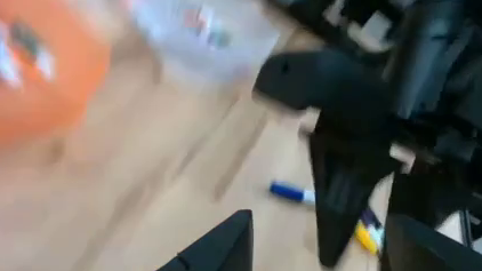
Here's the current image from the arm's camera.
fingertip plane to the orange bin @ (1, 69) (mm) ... 194
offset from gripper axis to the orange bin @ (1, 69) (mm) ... left: 235 / up: 27
